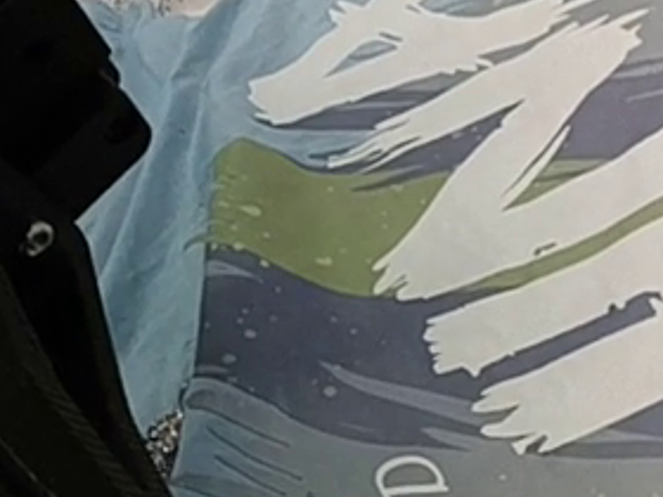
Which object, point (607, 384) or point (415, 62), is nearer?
point (607, 384)

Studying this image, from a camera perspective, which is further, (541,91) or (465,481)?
(541,91)

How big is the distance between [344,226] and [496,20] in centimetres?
8.9

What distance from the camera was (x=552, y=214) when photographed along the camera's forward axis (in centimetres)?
20.9

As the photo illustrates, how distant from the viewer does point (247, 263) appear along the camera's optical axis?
0.810 ft

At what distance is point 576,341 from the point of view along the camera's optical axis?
0.185 metres

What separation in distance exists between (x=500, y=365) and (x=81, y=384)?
0.351ft

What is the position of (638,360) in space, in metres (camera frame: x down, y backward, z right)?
(0.024, -0.174, 0.069)

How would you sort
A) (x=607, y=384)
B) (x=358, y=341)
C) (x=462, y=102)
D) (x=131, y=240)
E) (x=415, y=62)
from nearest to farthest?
1. (x=607, y=384)
2. (x=358, y=341)
3. (x=462, y=102)
4. (x=415, y=62)
5. (x=131, y=240)

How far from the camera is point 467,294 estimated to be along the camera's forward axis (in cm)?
20.9

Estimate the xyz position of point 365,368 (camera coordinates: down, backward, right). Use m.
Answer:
(0.031, -0.211, 0.009)

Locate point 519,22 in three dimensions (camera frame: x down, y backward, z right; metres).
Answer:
(-0.074, -0.257, 0.062)

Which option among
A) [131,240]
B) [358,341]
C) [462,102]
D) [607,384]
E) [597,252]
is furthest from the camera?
[131,240]

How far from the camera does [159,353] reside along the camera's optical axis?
0.256 metres

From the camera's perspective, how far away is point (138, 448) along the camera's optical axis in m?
0.112

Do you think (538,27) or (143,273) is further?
(143,273)

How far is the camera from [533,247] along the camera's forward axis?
20.7 cm

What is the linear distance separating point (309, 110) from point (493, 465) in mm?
152

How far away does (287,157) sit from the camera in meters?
0.272

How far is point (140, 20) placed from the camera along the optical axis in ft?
1.315

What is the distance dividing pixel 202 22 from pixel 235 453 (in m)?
0.214

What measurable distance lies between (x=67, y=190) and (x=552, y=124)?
14.1 cm

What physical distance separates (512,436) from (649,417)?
32 millimetres
